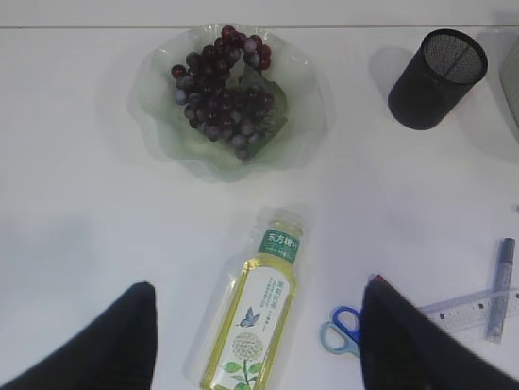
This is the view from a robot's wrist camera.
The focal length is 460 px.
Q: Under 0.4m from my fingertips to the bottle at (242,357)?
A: Yes
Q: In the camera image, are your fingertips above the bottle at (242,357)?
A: Yes
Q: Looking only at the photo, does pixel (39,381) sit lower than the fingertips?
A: Yes
